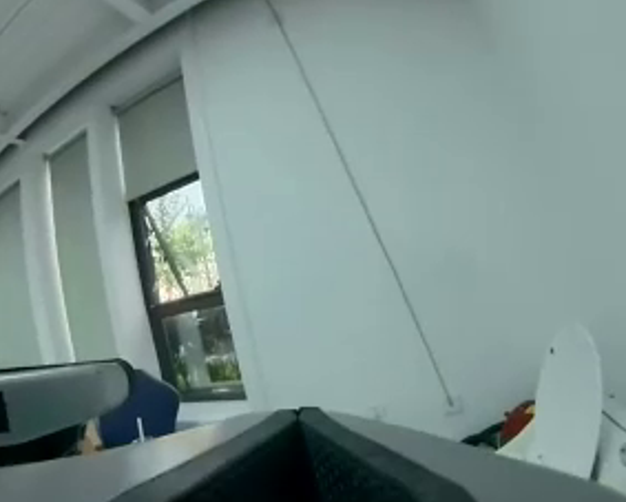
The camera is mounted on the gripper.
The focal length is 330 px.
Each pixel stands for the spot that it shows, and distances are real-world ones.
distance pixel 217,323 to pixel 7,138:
234 centimetres.
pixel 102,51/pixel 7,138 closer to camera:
Pixel 102,51.
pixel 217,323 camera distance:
200 centimetres.
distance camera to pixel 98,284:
201 centimetres.
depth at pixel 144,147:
202 centimetres.
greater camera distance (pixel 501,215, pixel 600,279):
Pixel 501,215.
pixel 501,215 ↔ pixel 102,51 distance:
238 centimetres.
